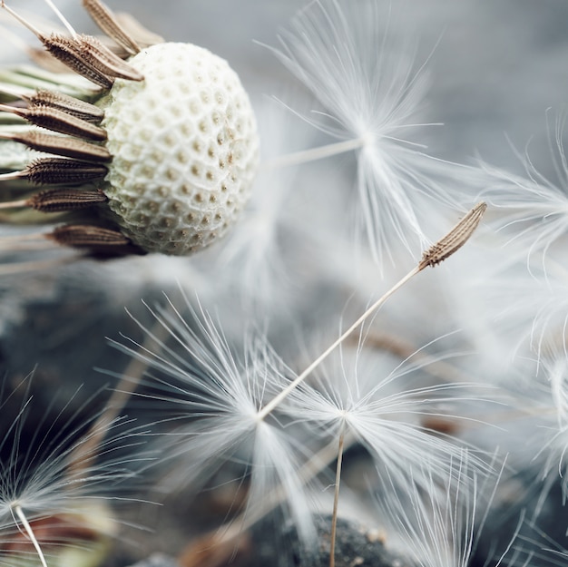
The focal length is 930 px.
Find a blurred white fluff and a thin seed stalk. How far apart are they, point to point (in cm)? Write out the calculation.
Blurred white fluff: pixel (223, 408), depth ≈ 4.4 cm
Thin seed stalk: pixel (426, 261), depth ≈ 4.1 cm
Offset across the image ≈ 1.1 cm
Depth offset = 4.4 − 4.1 = 0.3 cm
Total distance = √(offset across the image² + depth offset²) = √(1.1² + 0.3²) = 1.1 cm
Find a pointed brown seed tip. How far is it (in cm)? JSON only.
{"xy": [63, 171], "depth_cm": 4.0}
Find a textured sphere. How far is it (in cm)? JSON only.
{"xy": [180, 149], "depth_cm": 4.0}
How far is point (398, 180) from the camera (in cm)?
4.9
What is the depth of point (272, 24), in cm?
5.9
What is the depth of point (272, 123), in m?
0.055
